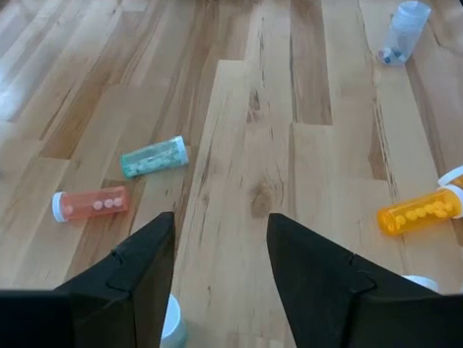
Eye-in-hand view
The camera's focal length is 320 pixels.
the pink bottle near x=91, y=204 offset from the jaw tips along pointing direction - 16.0 cm
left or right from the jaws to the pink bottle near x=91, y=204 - left
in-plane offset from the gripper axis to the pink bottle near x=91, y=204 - left by 10.6 cm, down by 6.7 cm
